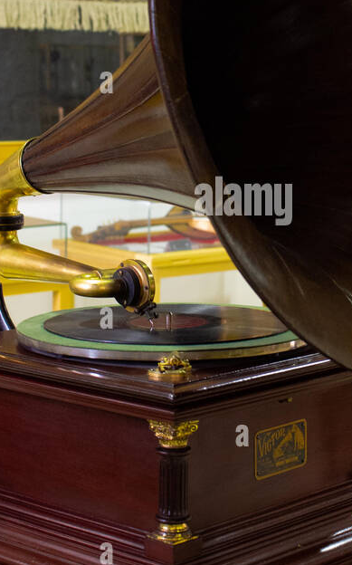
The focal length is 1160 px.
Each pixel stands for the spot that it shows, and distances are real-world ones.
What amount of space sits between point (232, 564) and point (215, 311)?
369mm

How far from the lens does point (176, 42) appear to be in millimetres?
978

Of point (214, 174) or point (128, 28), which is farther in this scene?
point (128, 28)

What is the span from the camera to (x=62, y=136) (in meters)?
1.27

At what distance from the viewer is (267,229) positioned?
1207 millimetres

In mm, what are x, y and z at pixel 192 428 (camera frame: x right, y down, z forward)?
(16, 140, 1114)

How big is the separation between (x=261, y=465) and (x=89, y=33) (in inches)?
125

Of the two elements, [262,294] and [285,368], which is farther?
[285,368]

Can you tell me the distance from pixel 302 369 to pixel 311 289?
0.59 feet

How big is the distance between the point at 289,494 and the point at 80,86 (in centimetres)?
308

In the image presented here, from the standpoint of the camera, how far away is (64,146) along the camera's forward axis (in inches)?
49.9

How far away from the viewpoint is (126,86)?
1.17 m

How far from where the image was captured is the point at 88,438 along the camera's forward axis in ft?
3.98

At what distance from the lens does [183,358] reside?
1.18 metres

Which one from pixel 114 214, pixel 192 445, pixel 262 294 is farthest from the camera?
pixel 114 214

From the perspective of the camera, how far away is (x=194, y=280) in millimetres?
4103

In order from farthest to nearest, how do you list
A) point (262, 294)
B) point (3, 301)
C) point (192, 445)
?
point (3, 301), point (192, 445), point (262, 294)

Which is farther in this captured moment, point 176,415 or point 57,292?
point 57,292

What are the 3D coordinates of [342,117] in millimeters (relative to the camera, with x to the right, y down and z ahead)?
(192, -190, 1317)

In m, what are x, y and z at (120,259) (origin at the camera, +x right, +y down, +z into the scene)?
(-0.17, -0.07, 3.60)

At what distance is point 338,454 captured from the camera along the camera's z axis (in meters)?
1.33

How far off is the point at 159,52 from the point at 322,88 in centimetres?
43

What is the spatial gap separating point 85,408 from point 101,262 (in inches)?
98.4
